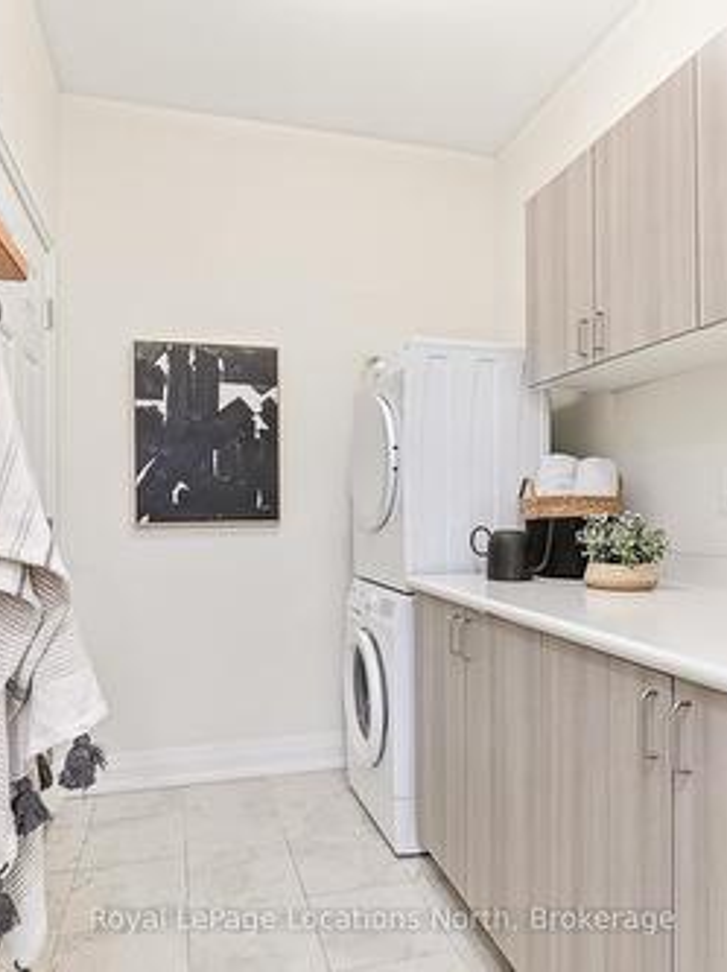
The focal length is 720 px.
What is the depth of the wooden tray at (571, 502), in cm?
226.8
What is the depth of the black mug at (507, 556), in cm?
220.2
